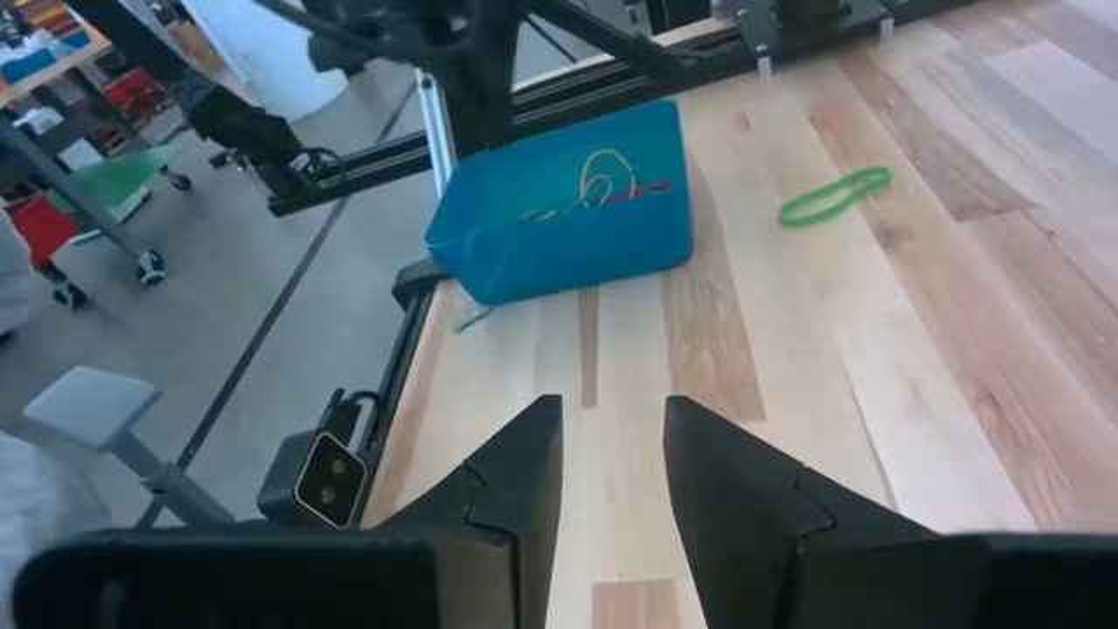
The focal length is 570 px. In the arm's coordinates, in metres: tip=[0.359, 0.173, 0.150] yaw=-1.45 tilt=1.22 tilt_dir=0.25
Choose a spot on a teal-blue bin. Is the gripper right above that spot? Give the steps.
Teal-blue bin: at (514, 259)
Going straight down, the gripper lands: below the picture
Gap right in the picture ≈ -0.087 m
Gap up in the picture ≈ 0.240 m
Picture right, in the arm's axes = (cos(yaw), sin(yaw)) = (cos(-1.45), sin(-1.45)) = (0.121, -0.993)
Picture up, in the arm's axes = (-sin(yaw), cos(yaw)) = (0.993, 0.121)
Move = gap right × picture right + gap up × picture up = -0.087 × (0.121, -0.993) + 0.240 × (0.993, 0.121) = (0.228, 0.115) m
New position = tip + move = (0.359, 0.173) + (0.228, 0.115) = (0.587, 0.288) m
Length of the move = √(0.228² + 0.115²) = 0.255 m
Lined up (within 0.02 m)? 0.255 ≥ 0.02, so no
